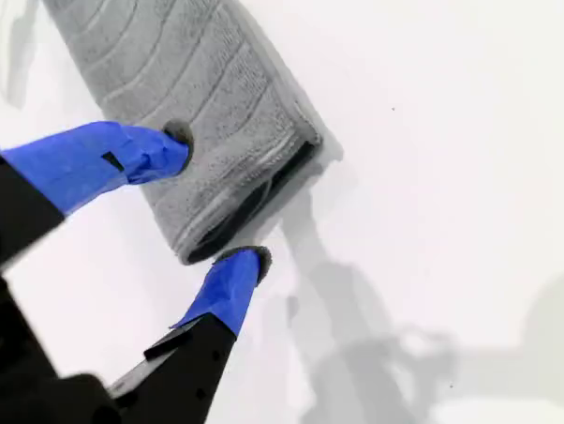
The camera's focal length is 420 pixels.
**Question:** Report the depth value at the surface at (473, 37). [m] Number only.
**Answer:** 0.151

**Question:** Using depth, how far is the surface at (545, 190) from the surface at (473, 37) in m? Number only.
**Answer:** 0.059

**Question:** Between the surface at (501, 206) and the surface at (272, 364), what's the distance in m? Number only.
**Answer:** 0.135

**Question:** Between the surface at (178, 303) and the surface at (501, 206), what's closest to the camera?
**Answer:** surface at (501, 206)

